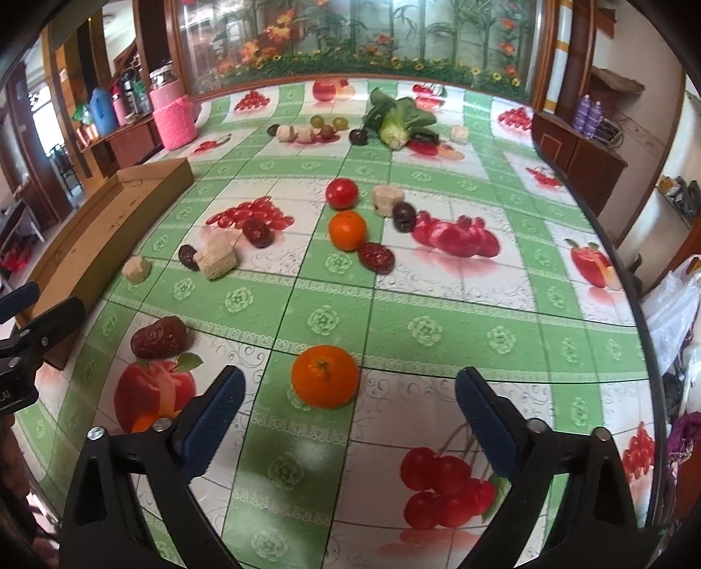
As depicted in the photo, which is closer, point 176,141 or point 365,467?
point 365,467

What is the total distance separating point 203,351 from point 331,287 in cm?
10.2

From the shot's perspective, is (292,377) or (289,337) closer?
(292,377)

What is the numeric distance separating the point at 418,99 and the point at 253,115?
0.34 m

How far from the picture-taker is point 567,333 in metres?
0.16

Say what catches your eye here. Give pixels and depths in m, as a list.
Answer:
- green-checked worktop (438, 307): 0.182 m

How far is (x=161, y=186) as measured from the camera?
241mm

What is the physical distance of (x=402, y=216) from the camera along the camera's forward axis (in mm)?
214

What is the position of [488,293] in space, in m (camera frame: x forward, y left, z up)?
(0.189, -0.108, -0.001)

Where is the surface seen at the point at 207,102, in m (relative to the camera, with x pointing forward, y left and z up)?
(0.478, 0.351, 0.472)

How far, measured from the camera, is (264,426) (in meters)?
0.13

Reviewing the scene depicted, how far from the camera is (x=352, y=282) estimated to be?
0.643 feet

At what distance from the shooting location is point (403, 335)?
0.17 metres

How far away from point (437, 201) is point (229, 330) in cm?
22.8

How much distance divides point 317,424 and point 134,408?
133 millimetres

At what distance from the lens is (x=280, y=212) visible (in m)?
0.25

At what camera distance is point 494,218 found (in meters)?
0.24

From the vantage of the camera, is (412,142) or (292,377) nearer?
(292,377)
